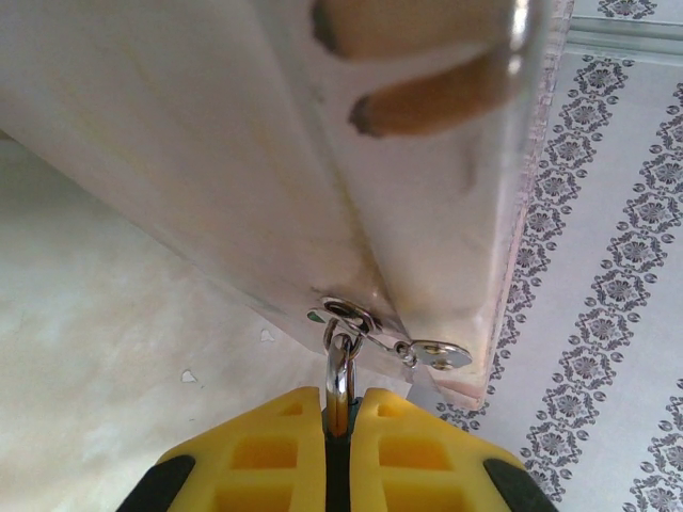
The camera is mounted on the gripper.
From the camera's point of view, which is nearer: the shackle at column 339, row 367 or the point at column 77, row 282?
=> shackle at column 339, row 367
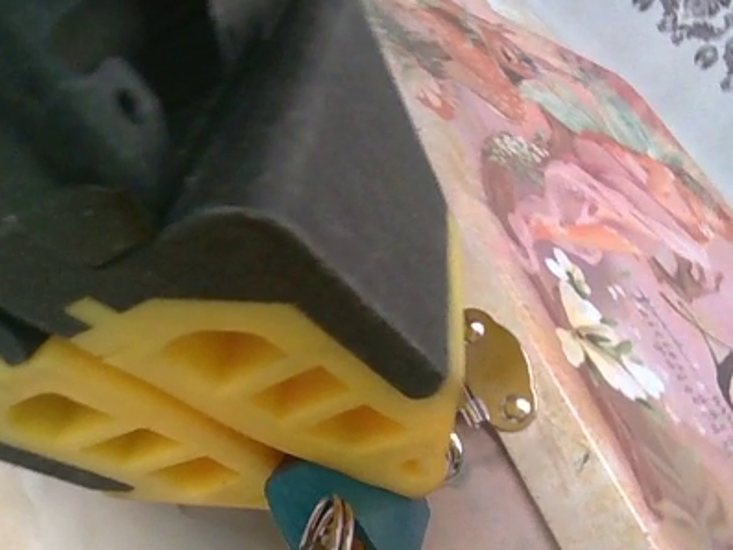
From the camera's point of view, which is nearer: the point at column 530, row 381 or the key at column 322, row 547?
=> key at column 322, row 547
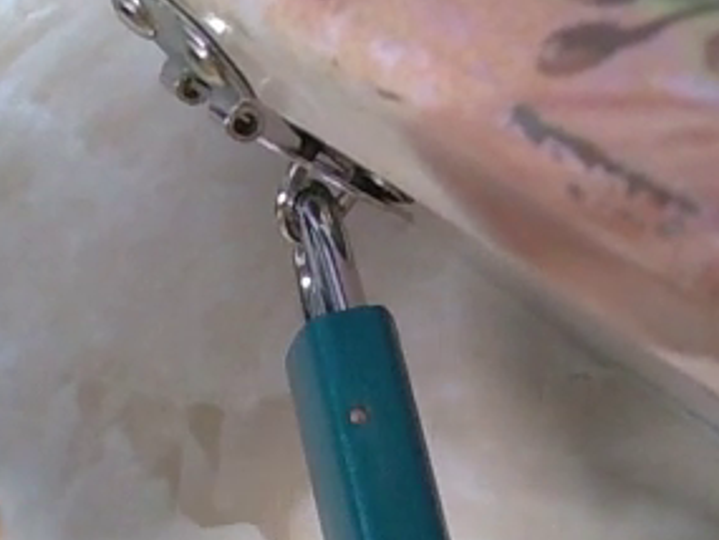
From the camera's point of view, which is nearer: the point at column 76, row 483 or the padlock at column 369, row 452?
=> padlock at column 369, row 452
